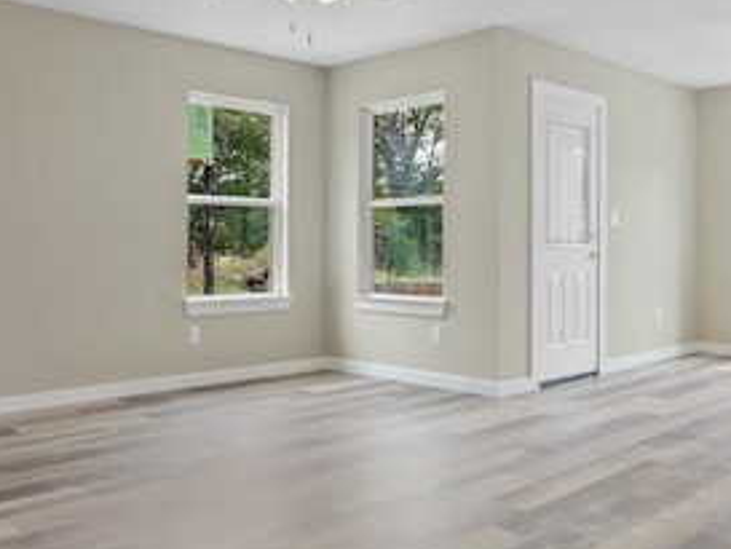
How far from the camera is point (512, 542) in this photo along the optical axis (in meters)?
2.87

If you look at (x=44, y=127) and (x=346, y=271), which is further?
(x=346, y=271)

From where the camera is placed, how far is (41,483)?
142 inches

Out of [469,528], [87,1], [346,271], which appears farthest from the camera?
[346,271]

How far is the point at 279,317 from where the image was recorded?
662cm

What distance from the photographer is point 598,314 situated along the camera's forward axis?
261 inches

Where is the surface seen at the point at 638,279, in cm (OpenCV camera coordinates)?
(237, 5, 716)

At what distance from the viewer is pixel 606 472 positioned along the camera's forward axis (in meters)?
3.75

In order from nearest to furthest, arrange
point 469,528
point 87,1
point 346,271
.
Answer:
point 469,528 < point 87,1 < point 346,271

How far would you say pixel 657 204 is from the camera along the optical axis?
24.3 ft

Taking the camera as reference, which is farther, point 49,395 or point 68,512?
point 49,395

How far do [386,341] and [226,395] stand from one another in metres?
1.38

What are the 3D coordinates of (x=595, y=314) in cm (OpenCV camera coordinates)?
(185, 33, 661)

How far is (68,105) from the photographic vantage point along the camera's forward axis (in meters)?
5.38

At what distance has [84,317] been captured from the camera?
18.0ft

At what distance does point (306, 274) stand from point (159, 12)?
7.80 ft

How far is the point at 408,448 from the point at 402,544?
137cm

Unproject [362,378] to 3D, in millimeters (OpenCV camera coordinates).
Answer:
(-18, 816, 6440)

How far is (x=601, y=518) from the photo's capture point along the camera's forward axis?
3.11m

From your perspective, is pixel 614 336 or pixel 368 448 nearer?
pixel 368 448

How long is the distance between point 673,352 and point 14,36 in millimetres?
5967

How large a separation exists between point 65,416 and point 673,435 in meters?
3.52

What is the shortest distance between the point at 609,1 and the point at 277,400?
3.30m
